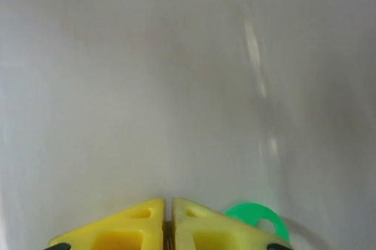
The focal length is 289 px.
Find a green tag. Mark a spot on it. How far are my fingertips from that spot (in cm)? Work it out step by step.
Where the fingertips would meet: at (169, 213), depth: about 9.4 cm
Green tag: at (258, 218), depth: about 9.9 cm
Forward = object depth - fingertip depth = 9.9 - 9.4 = 0.5 cm
Right of the fingertips: about 3.1 cm
Down from the fingertips: about 0.4 cm
Distance = sqrt(forward^2 + right^2 + down^2) = sqrt(0.5^2 + 3.1^2 + 0.4^2) = 3.2 cm
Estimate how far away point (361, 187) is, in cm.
10.9
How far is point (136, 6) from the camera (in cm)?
10.4
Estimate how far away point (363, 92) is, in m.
0.115
